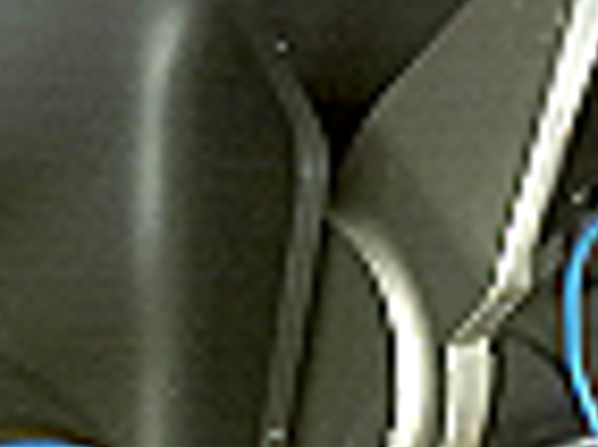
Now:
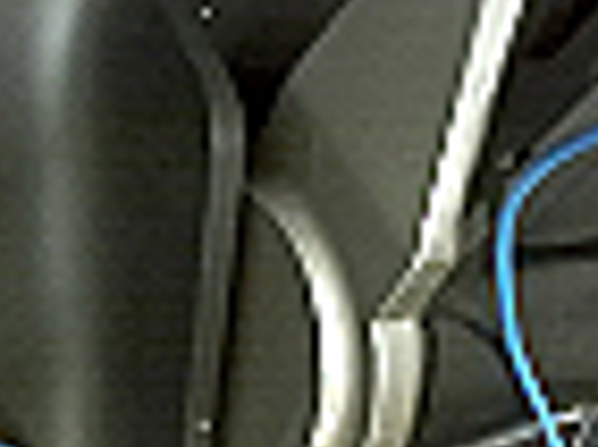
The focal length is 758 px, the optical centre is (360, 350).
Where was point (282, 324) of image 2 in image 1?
[357, 342]
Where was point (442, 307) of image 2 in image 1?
[510, 332]
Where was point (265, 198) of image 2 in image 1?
[343, 223]
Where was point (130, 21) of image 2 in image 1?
[222, 59]
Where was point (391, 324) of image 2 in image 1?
[466, 349]
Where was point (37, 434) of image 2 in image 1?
[125, 441]
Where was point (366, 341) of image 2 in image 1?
[442, 364]
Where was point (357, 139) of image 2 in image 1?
[437, 173]
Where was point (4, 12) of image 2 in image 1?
[109, 52]
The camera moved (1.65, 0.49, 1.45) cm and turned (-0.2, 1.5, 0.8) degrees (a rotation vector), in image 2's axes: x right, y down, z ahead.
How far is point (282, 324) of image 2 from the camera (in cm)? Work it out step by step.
In image 1: (357, 342)
Lens distortion: small
With the camera's turn undone = (357, 342) rotated by (0.2, -1.5, -0.8) degrees = (337, 340)
Parallax in x = 337 - 282 = 55 px
Pixels from centre = 337 - 360 = -23 px
Depth = (focal length * move right - pixels from centre * move ahead) / parallax = (758 * 1.65 - (-23) * 1.45) / 55 = (1250.7 - (-33.35)) / 55 = 1284.05 / 55 = 23.3 cm
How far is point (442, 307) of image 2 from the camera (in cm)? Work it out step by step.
In image 1: (510, 332)
Lens distortion: small
With the camera's turn undone = (510, 332) rotated by (0.2, -1.5, -0.8) degrees = (489, 328)
Parallax in x = 489 - 442 = 47 px
Pixels from centre = 489 - 360 = 129 px
Depth = (focal length * move right - pixels from centre * move ahead) / parallax = (758 * 1.65 - 129 * 1.45) / 47 = (1250.7 - 187.05) / 47 = 1063.65 / 47 = 22.6 cm
